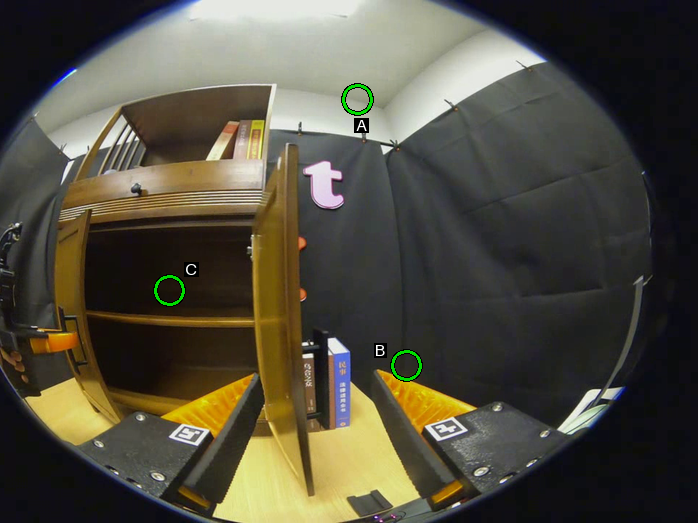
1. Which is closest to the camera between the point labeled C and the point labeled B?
The point labeled C is nearer.
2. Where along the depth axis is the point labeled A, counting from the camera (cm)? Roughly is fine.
Its depth is about 210 cm.
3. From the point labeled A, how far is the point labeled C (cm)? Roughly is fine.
Looks like 282 cm.
